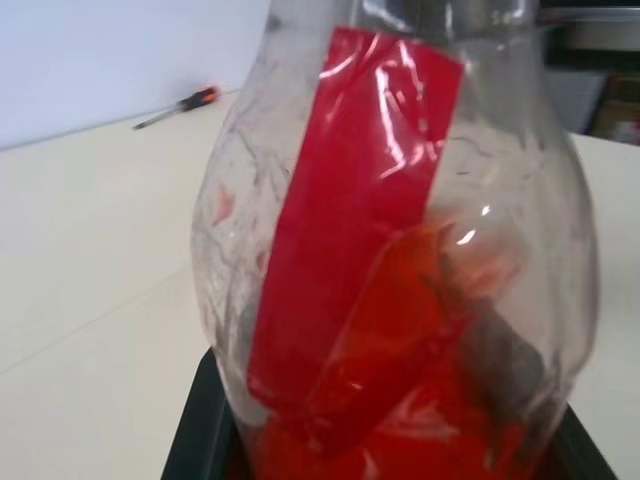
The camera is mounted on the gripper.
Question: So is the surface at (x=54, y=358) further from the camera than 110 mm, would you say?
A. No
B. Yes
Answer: B

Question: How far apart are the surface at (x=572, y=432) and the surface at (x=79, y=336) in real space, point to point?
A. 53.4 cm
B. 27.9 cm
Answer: B

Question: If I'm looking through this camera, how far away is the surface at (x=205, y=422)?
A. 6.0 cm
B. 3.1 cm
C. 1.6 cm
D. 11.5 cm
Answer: A

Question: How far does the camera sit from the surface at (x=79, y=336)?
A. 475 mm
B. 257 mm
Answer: B

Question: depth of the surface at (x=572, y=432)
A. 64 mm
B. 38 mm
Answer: A

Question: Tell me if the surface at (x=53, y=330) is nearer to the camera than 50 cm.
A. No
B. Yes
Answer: B

